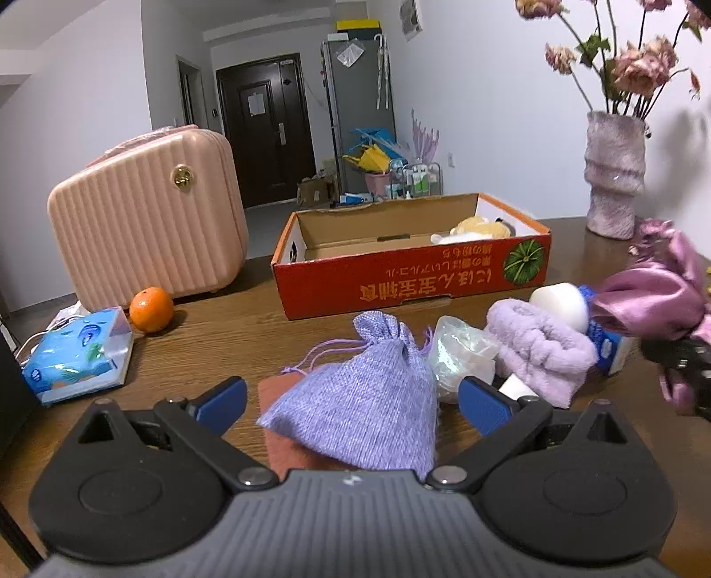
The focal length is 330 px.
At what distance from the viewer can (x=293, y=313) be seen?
0.370 meters

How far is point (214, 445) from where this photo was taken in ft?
0.229

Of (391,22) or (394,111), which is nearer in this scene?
(391,22)

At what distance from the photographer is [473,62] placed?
1161 millimetres

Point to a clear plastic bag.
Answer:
(458, 351)

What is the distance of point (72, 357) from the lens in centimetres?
26.2

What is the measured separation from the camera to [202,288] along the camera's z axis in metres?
0.441

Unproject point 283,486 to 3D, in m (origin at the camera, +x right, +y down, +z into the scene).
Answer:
(-0.014, 0.037, 0.056)

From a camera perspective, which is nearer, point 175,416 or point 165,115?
point 175,416

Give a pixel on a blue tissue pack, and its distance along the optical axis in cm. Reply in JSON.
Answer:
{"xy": [76, 356], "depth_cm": 26.3}

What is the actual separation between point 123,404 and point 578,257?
0.633 meters

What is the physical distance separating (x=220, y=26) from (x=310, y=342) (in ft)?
15.631

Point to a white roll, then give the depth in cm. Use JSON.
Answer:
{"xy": [560, 303], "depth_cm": 24.4}

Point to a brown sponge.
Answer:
(276,391)

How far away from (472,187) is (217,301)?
1479mm

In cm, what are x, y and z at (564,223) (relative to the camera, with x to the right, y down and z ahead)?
(43.3, -15.3, 57.4)

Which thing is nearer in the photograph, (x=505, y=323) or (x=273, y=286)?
(x=505, y=323)

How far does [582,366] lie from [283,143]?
4714 mm

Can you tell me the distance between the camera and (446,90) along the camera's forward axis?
1.532 meters

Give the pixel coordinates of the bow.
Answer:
[653,294]

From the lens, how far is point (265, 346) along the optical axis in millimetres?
337

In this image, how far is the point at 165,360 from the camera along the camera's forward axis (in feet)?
1.082

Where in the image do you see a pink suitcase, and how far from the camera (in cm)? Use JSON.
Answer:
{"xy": [147, 214], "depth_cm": 37.4}
